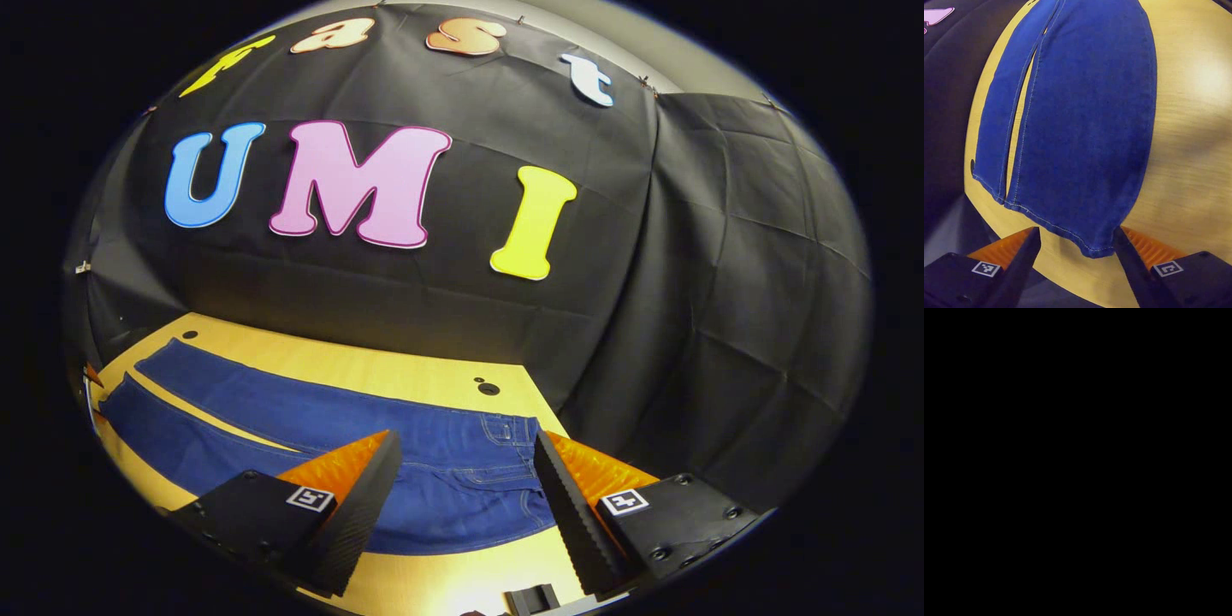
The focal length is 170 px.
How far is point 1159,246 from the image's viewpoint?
3.31 inches

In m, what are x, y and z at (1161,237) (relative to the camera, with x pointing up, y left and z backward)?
(-0.079, -0.069, -0.107)

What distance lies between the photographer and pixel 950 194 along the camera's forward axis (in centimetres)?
46.3

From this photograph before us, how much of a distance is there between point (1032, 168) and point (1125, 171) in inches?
4.92

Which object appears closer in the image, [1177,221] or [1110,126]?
[1177,221]

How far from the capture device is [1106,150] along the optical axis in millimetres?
143

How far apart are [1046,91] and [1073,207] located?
0.536ft

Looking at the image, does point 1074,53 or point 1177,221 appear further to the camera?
point 1074,53

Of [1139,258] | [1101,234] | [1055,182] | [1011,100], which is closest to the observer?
[1139,258]

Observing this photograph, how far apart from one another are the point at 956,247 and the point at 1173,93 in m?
0.81

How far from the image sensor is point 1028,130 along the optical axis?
0.707 feet

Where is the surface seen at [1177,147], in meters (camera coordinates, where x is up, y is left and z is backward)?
(0.006, -0.074, -0.106)

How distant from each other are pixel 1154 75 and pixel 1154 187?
0.348 feet

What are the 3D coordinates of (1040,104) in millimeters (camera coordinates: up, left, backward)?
(74, 49, -203)

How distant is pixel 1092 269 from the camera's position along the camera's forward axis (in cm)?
14.6

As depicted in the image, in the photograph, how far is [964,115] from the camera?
1.555 feet

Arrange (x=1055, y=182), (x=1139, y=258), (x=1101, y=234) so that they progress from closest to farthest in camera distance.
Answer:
(x=1139, y=258), (x=1101, y=234), (x=1055, y=182)

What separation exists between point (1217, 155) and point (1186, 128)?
3.3 centimetres

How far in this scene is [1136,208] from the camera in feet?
0.41

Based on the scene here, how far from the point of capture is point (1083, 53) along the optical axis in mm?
163

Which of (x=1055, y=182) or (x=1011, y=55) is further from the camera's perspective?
(x=1011, y=55)

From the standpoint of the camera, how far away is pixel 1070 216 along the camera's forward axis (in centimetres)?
16.7

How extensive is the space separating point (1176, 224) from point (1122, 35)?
8.43 inches
